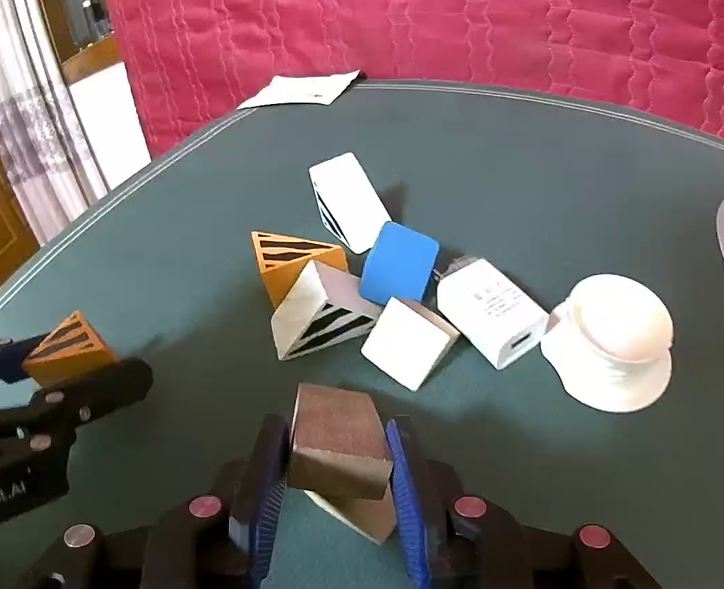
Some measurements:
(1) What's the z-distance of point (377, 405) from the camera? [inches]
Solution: Point (377, 405) appears at a camera distance of 6.5in.
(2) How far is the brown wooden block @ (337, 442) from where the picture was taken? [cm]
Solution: Seen from the camera, the brown wooden block @ (337, 442) lies at a depth of 10.4cm.
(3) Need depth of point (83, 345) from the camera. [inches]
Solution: Seen from the camera, point (83, 345) lies at a depth of 5.7in.
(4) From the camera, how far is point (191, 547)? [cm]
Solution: Point (191, 547) has a depth from the camera of 6.0cm.
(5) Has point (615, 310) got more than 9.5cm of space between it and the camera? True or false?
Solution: true
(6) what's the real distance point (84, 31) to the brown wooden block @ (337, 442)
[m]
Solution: The estimated distance from the brown wooden block @ (337, 442) to point (84, 31) is 1.892m.
